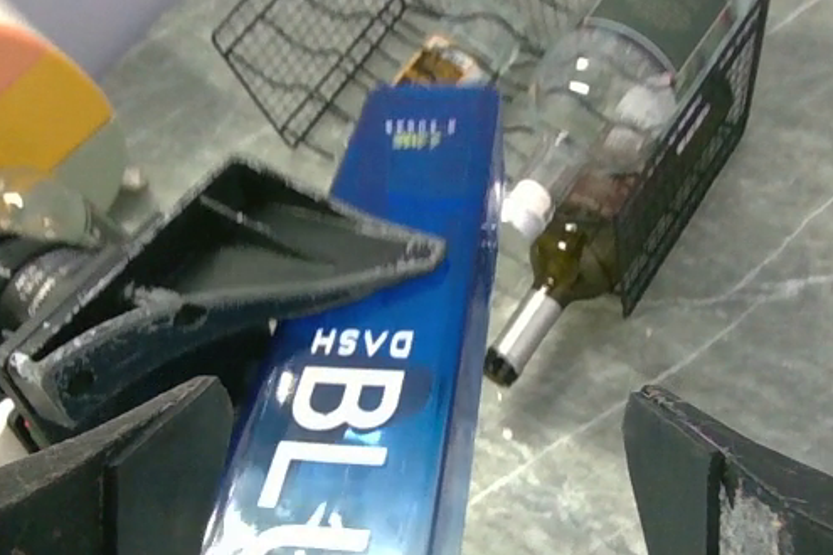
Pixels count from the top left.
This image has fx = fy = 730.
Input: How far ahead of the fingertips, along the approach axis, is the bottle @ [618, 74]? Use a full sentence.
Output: Projected onto the approach axis, the distance from the fingertips to the bottle @ [618, 74] comes to 29.5 cm.
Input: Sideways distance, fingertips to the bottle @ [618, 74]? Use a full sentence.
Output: The lateral shift required before the jaws line up with the bottle @ [618, 74] is 10.0 cm right.
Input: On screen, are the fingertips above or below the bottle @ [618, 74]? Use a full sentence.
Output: The fingertips appear below the bottle @ [618, 74] in the shot.
